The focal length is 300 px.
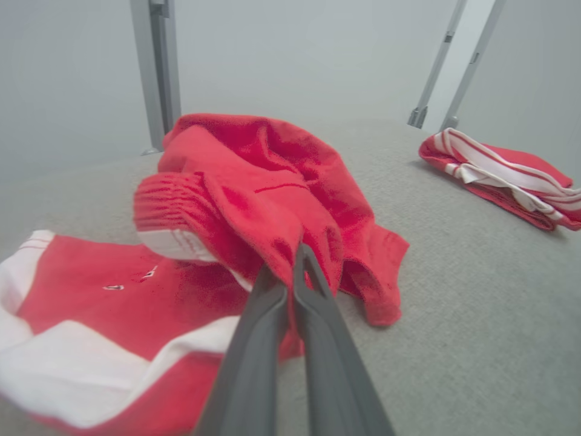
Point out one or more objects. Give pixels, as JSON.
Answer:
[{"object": "garment", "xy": [247, 206]}]

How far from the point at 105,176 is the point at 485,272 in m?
0.347

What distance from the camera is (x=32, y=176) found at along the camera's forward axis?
49.7cm

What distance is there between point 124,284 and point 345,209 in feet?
0.487

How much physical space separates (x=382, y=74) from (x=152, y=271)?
3.278ft

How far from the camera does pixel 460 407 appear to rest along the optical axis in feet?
0.492

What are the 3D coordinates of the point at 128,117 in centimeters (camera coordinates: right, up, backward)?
(-30.0, 18.7, -55.7)

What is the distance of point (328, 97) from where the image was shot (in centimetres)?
87.1

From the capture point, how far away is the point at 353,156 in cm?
38.1

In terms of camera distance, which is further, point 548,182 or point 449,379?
point 548,182

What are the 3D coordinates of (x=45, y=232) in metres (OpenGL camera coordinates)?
(-0.164, -0.009, -0.196)

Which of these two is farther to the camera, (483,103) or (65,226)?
(483,103)

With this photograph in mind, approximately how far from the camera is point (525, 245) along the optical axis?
0.275m

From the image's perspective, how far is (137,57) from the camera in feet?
1.702

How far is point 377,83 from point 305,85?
313 millimetres

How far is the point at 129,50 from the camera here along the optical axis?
50.6cm

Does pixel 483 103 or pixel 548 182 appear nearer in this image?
pixel 548 182

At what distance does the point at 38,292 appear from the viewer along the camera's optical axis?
165 millimetres
